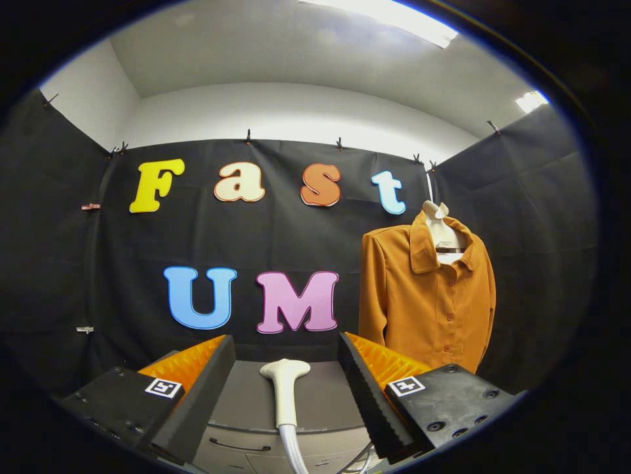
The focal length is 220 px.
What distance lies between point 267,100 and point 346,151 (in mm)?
730

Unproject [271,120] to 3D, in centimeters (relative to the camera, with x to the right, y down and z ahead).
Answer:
(-24.4, -83.9, 113.7)

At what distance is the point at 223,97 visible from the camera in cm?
113.1

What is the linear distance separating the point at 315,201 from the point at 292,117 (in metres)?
0.71

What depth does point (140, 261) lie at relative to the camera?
739 millimetres

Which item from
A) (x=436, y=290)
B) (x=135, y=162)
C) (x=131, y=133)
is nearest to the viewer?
(x=436, y=290)

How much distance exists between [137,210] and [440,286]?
122.3cm

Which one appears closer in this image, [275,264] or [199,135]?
[275,264]

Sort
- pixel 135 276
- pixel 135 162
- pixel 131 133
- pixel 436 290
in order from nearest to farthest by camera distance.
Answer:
pixel 436 290
pixel 135 276
pixel 135 162
pixel 131 133

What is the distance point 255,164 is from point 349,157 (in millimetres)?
522

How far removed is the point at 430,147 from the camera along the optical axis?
54.91 inches

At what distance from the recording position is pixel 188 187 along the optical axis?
0.88m

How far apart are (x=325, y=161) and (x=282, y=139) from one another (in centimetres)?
28.8

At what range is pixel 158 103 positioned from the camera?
1.02 meters

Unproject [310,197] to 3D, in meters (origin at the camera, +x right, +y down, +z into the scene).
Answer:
(-0.021, -0.219, 1.019)

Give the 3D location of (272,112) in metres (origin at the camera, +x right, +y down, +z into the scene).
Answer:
(-0.247, -0.929, 1.159)

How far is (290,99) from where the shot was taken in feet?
4.05

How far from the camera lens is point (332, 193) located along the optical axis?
3.442ft

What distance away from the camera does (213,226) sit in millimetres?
876

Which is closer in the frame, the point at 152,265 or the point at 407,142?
the point at 152,265

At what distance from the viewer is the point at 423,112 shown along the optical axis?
1.56 m

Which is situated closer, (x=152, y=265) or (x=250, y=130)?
(x=152, y=265)

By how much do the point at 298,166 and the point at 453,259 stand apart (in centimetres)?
86.8
